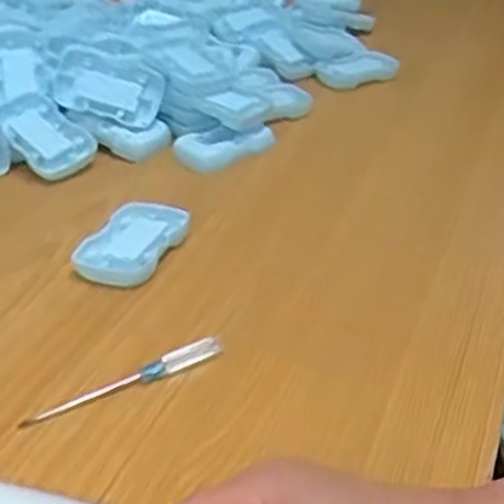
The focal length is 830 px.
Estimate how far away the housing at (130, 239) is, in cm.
59.2
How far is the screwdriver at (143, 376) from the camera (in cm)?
47.6
